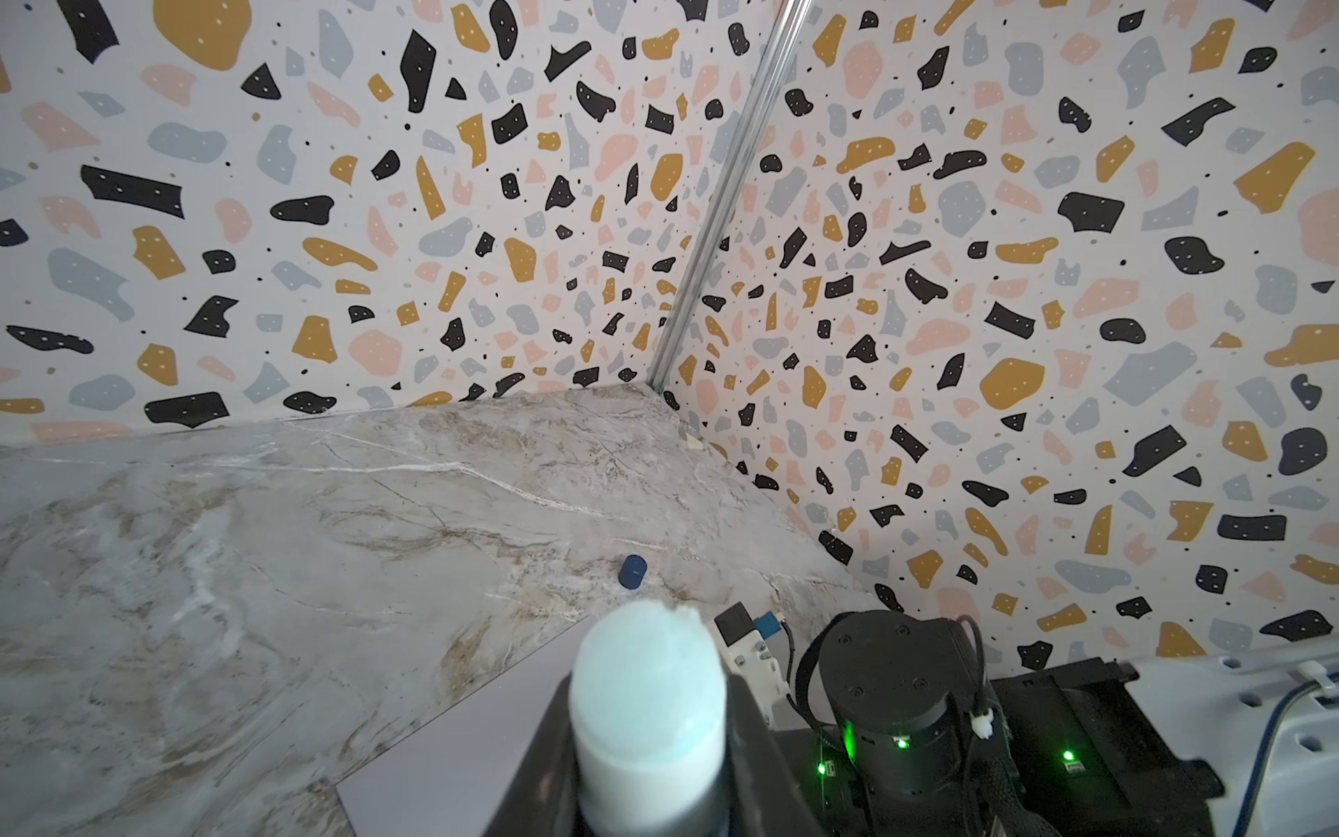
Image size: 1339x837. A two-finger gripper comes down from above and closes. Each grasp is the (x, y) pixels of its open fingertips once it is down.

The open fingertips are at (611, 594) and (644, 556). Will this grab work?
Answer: Yes

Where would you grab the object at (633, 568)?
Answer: [[612, 566], [650, 587]]

